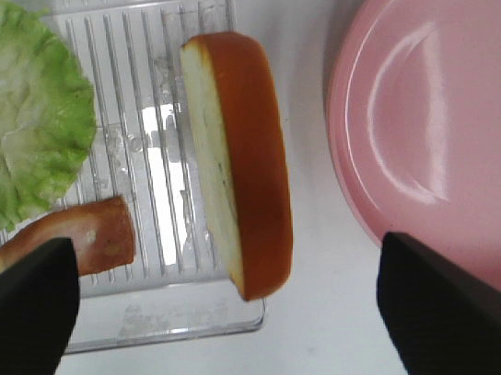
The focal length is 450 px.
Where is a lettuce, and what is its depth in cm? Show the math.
Pixel: (3, 150)
Edges: (15, 4), (15, 227)
Span in the image = 227 - 4 = 223 px
Actual span ≈ 11.4 cm
Depth = focal length × actual span / span in the image = 450 × 11.4 / 223 = 23.0 cm
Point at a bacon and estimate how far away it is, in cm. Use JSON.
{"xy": [82, 240], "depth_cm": 28.0}
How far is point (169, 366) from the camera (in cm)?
29.7
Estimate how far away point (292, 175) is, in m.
0.28
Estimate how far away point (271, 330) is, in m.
0.29
